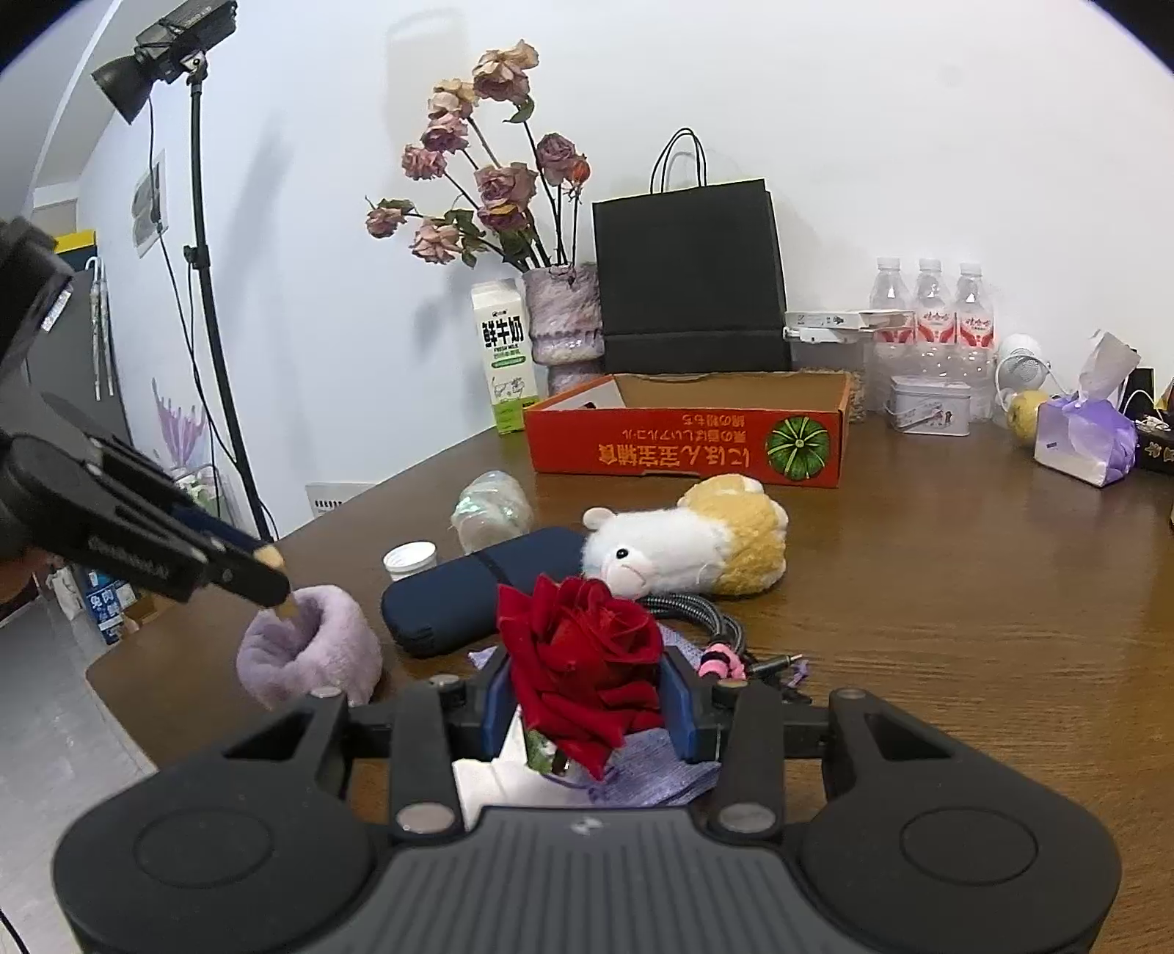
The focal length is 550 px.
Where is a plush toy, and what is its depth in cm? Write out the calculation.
Pixel: (723, 538)
Edges: (587, 539), (785, 532)
Span in the image = √((785 - 587)² + (539 - 532)²) = 198 px
Physical span ≈ 11.7 cm
Depth = focal length × physical span / span in the image = 550 × 11.7 / 198 = 32.5 cm
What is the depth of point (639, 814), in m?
0.057
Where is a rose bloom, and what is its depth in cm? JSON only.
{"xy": [434, 243], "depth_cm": 66.9}
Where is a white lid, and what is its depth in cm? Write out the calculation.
Pixel: (425, 551)
Edges: (384, 566), (436, 549)
Span in the image = √((436 - 384)² + (566 - 549)²) = 55 px
Physical span ≈ 4.3 cm
Depth = focal length × physical span / span in the image = 550 × 4.3 / 55 = 43.0 cm
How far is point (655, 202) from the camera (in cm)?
64.3
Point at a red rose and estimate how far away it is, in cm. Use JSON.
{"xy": [585, 650], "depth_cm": 12.6}
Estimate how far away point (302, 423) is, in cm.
129.6
